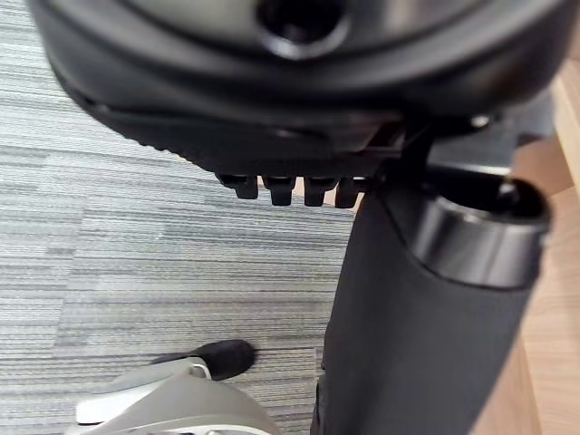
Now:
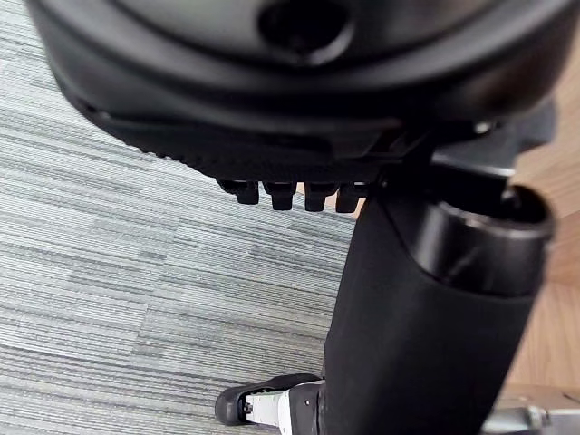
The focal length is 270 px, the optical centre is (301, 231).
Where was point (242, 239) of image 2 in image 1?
[153, 221]
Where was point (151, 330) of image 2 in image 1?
[71, 322]
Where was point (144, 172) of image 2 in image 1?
[39, 169]
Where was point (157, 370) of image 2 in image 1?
[83, 356]
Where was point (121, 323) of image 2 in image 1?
[39, 319]
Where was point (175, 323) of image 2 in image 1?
[94, 312]
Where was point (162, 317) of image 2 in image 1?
[80, 308]
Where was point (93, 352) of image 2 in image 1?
[17, 351]
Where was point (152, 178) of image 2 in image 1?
[48, 174]
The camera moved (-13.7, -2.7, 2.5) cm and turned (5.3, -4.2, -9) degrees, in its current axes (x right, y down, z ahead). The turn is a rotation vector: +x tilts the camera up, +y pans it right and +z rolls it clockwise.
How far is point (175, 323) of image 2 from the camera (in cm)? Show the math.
Same point in image 1: (94, 312)
Lens distortion: small
Corrected for the turn = (94, 312) rotated by (-5.3, 4.2, 9) degrees = (107, 303)
Shift in x = 107 - 175 = -68 px
Pixels from centre = 107 - 301 = -194 px
Depth = (focal length * move right - pixels from centre * move ahead) / shift = (270 * (-13.7) - (-194) * 2.5) / (-68) = (-3699 - (-485)) / (-68) = -3214 / (-68) = 47.3 cm
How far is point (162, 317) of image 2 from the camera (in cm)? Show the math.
Same point in image 1: (80, 308)
Lens distortion: small
Corrected for the turn = (80, 308) rotated by (-5.3, 4.2, 9) degrees = (96, 297)
Shift in x = 96 - 162 = -66 px
Pixels from centre = 96 - 301 = -205 px
Depth = (focal length * move right - pixels from centre * move ahead) / shift = (270 * (-13.7) - (-205) * 2.5) / (-66) = (-3699 - (-512.5)) / (-66) = -3186.5 / (-66) = 48.3 cm
